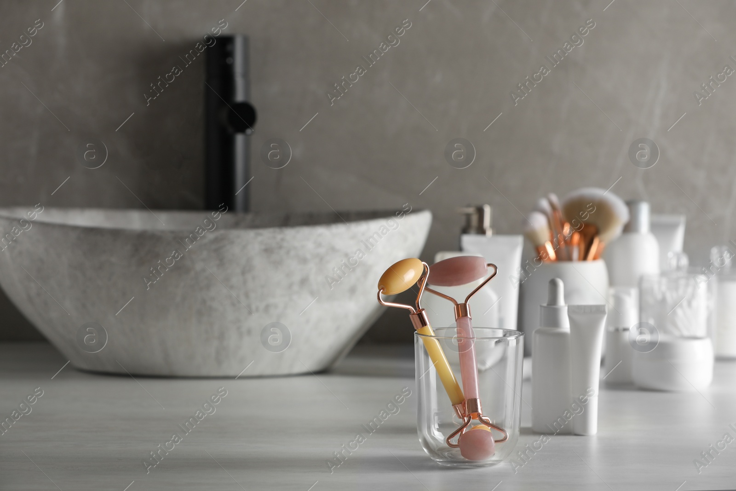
The length of the white lotion bottle near (552,365) is what?
=> ~11.9 centimetres.
What width must the gripper clear to close on the white lotion bottle near (552,365)?
=> ~2.8 centimetres.
How far does the white brush holder cup extend at its longest?
=> ~9.7 centimetres.
How wide must the gripper open to fit around the glass tumbler?
=> ~7.6 centimetres.
Which is greater in size, the pink rose quartz face roller near (467,351) or the white squeeze tube near (585,364)?
=> The pink rose quartz face roller.
How wide do my fingers need to spread to hold the white squeeze tube near (585,364)?
=> ~2.3 centimetres.
